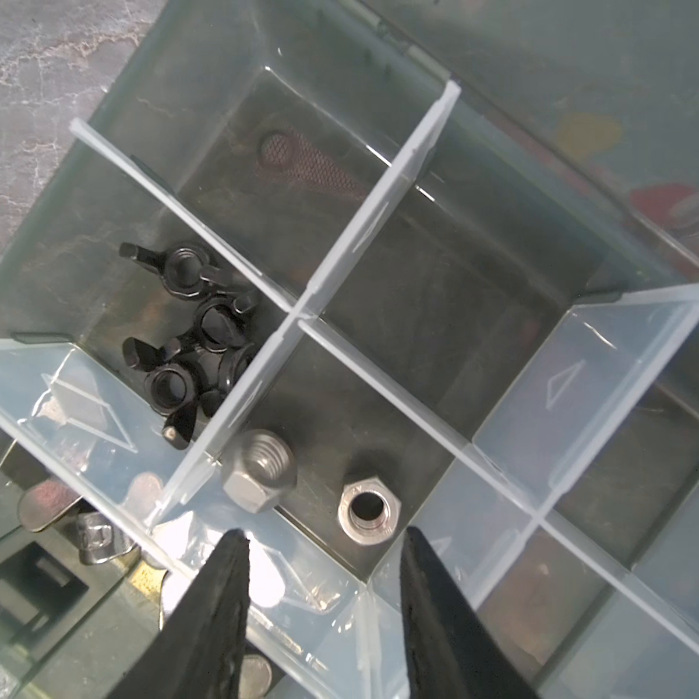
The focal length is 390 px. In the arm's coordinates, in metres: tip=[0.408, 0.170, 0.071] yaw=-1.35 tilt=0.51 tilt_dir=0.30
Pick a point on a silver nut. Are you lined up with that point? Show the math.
Silver nut: at (367, 505)
Where the gripper would land: (333, 487)
Error right in the picture ~ 0.012 m
Error up in the picture ~ -0.006 m
Picture right, in the arm's axes = (cos(yaw), sin(yaw)) = (cos(-1.35), sin(-1.35)) = (0.219, -0.976)
Picture up, in the arm's axes = (-sin(yaw), cos(yaw)) = (0.976, 0.219)
Move = error right * picture right + error up * picture up = 0.012 * (0.219, -0.976) + (-0.006) * (0.976, 0.219) = (-0.003, -0.013) m
Target = tip + move = (0.408, 0.170) + (-0.003, -0.013) = (0.405, 0.157) m
Length of the move = sqrt((-0.003)**2 + (-0.013)**2) = 0.013 m
Lined up (within 0.02 m)? 0.013 < 0.02, so yes
